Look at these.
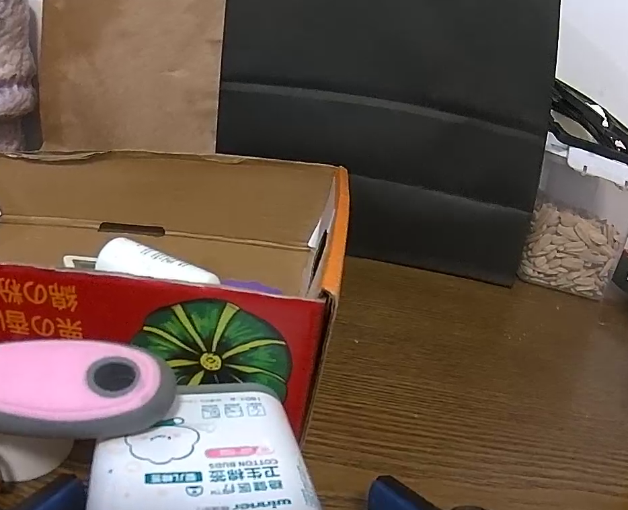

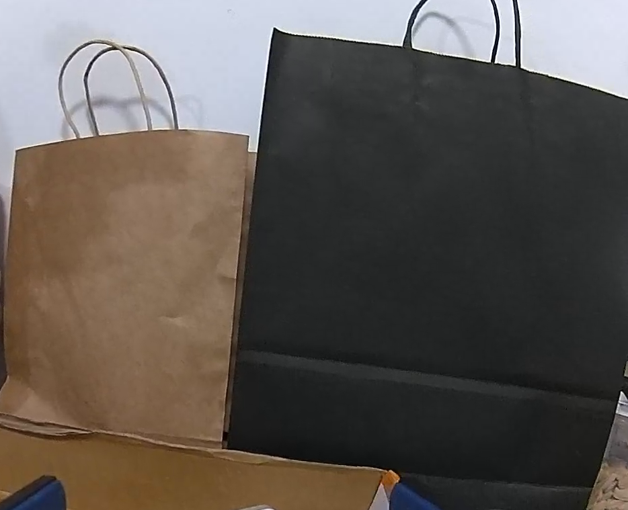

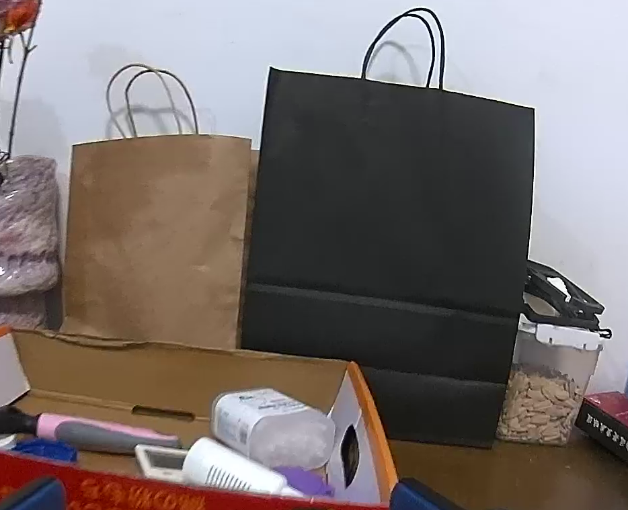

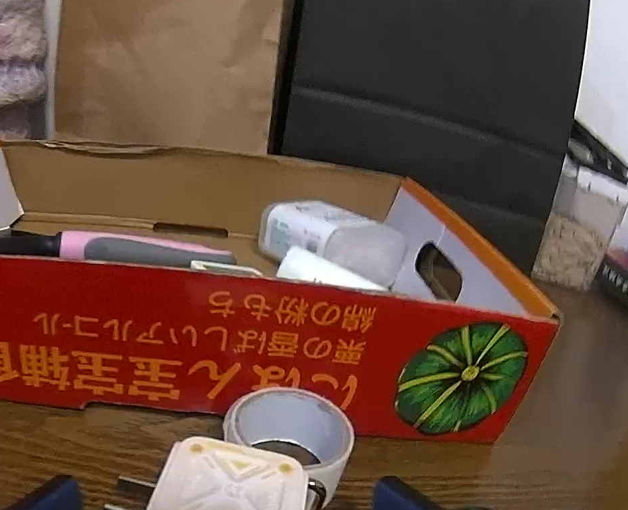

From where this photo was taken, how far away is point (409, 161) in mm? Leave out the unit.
410

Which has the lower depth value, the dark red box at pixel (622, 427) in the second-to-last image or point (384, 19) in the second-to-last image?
dark red box at pixel (622, 427) in the second-to-last image

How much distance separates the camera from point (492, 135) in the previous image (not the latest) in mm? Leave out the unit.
433

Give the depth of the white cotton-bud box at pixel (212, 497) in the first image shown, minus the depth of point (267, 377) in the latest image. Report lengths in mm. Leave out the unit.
-73

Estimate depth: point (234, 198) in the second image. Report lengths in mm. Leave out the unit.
342

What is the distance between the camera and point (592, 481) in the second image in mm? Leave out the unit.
276

